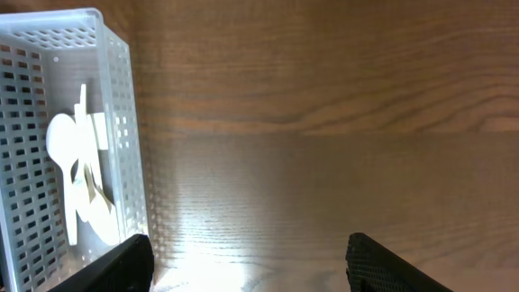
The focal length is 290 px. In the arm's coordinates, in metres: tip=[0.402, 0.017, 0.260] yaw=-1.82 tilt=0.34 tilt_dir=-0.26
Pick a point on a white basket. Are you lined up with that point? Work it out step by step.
White basket: at (43, 51)
Where the gripper would land: (244, 159)
Gap right in the picture ≈ -0.239 m
Gap up in the picture ≈ 0.128 m
Picture right, in the arm's axes = (cos(yaw), sin(yaw)) = (cos(-1.82), sin(-1.82)) = (-0.247, -0.969)
Picture up, in the arm's axes = (-sin(yaw), cos(yaw)) = (0.969, -0.247)
Move = gap right · picture right + gap up · picture up = -0.239 · (-0.247, -0.969) + 0.128 · (0.969, -0.247) = (0.183, 0.200) m
Goal = tip + move = (0.402, 0.017) + (0.183, 0.200) = (0.585, 0.217) m
Distance to move = √(0.183² + 0.200²) = 0.271 m
Lined up (within 0.02 m)? 0.271 ≥ 0.02, so no
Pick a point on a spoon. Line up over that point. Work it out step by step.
Spoon: at (63, 141)
Where the gripper would land: (244, 159)
Gap right in the picture ≈ -0.221 m
Gap up in the picture ≈ 0.021 m
Picture right, in the arm's axes = (cos(yaw), sin(yaw)) = (cos(-1.82), sin(-1.82)) = (-0.247, -0.969)
Picture up, in the arm's axes = (-sin(yaw), cos(yaw)) = (0.969, -0.247)
Move = gap right · picture right + gap up · picture up = -0.221 · (-0.247, -0.969) + 0.021 · (0.969, -0.247) = (0.075, 0.209) m
Goal = tip + move = (0.402, 0.017) + (0.075, 0.209) = (0.477, 0.226) m
Distance to move = √(0.075² + 0.209²) = 0.222 m
Lined up before moving (within 0.02 m)? 0.222 ≥ 0.02, so no
